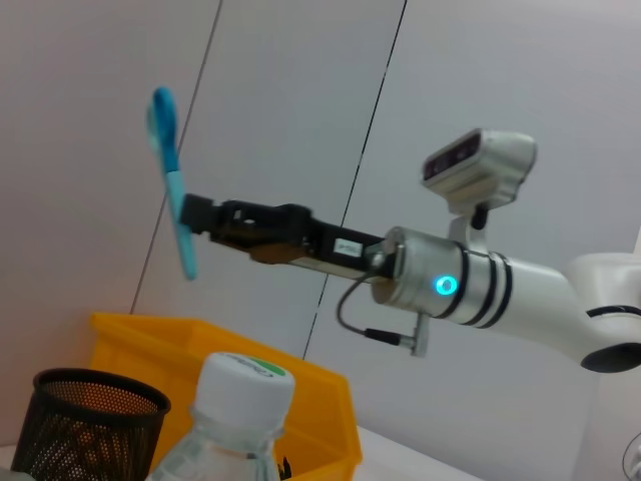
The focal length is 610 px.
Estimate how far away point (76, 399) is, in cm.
40.1
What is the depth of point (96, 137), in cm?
50.2
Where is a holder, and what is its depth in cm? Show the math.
Location: (95, 422)
Edge pixels: (26, 414), (155, 448)
Apparent size = √((155 − 26)² + (448 − 414)²) = 133 px
Physical size ≈ 7.5 cm
Depth = focal length × physical size ÷ apparent size = 610 × 7.5 ÷ 133 = 34.4 cm
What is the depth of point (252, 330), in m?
0.802
